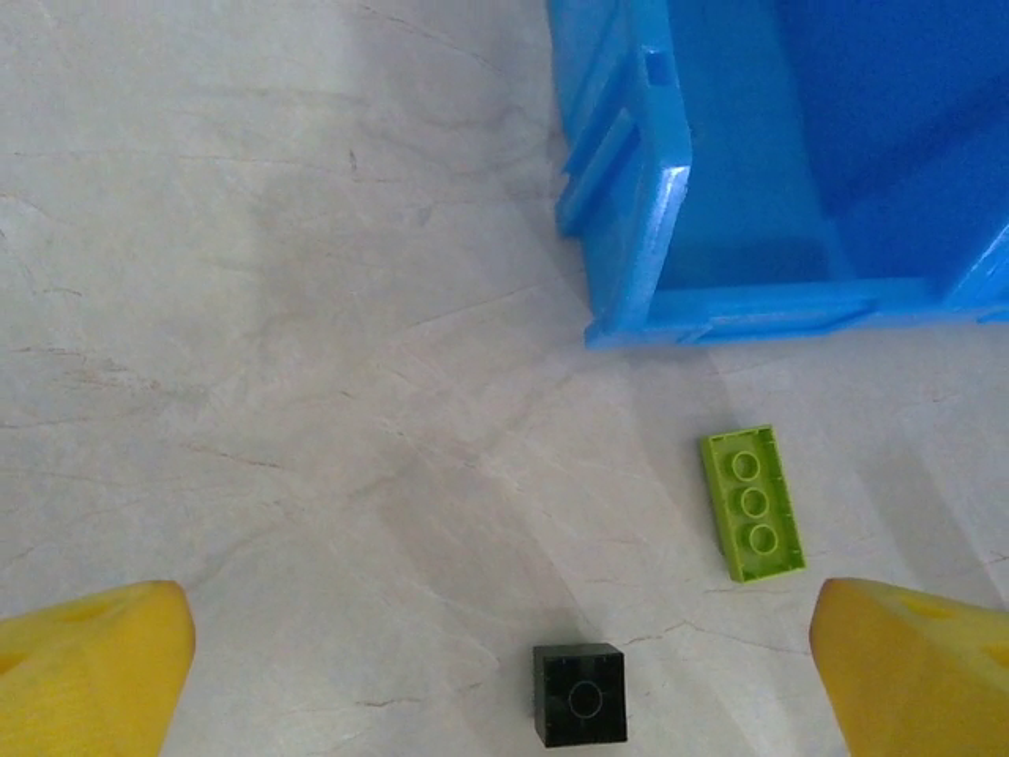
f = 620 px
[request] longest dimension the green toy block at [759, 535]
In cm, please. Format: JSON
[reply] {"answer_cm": 6.4}
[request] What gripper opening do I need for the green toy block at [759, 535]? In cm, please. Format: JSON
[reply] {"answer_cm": 3.4}
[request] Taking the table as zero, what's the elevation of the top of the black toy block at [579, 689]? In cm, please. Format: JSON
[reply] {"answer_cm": 2.3}
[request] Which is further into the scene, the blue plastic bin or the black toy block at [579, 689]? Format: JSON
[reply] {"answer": "blue plastic bin"}
